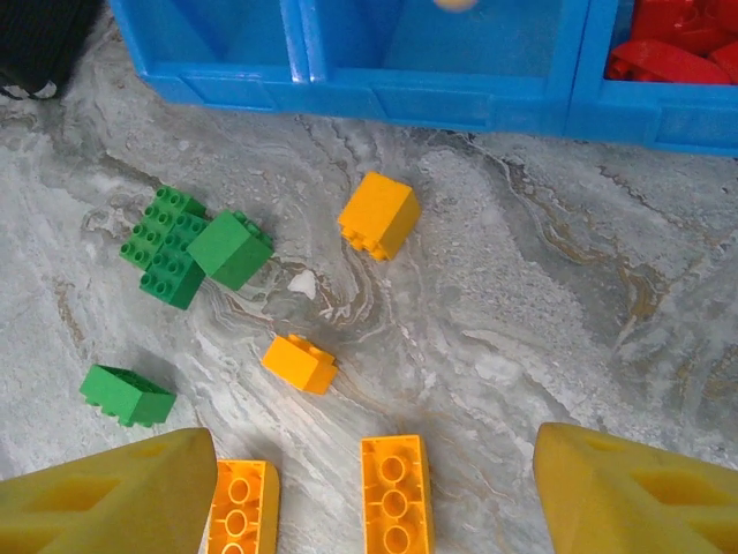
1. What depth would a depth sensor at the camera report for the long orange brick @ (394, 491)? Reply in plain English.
It's about 223 millimetres away.
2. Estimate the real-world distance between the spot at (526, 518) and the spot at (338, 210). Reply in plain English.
214 millimetres or so.
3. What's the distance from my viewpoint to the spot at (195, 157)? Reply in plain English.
Looks like 370 millimetres.
